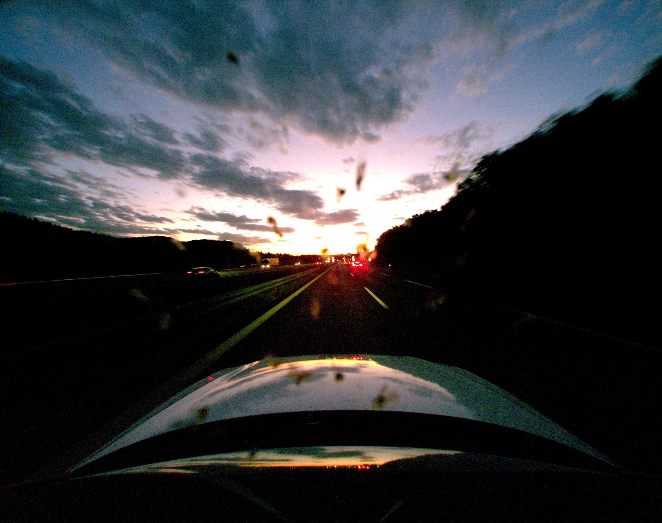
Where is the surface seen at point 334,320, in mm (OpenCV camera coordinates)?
(-32, 1542, 6403)

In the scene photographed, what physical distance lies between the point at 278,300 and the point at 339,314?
12.1 ft

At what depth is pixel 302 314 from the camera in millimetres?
7213

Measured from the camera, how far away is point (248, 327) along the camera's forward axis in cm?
579

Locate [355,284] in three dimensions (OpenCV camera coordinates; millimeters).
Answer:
(1308, 1609, 16393)

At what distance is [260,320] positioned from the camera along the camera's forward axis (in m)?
6.56

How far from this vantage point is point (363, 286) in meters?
14.9

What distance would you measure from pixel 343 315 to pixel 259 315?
245cm

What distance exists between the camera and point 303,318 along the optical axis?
6630mm

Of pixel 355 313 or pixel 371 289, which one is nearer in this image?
pixel 355 313

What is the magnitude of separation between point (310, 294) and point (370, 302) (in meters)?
3.58

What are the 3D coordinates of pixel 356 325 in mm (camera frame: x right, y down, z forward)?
(503, 1533, 5901)

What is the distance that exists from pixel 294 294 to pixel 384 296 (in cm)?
430

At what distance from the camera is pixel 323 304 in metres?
8.81

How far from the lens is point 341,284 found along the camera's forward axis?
1652 cm

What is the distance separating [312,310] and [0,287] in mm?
21855

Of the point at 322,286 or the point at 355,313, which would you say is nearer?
the point at 355,313

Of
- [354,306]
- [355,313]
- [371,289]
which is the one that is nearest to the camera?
[355,313]

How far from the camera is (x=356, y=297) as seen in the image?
10558 millimetres

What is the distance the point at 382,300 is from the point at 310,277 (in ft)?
49.2

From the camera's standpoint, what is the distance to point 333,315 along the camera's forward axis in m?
6.98

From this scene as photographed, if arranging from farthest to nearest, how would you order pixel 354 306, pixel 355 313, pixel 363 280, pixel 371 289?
pixel 363 280 > pixel 371 289 > pixel 354 306 > pixel 355 313
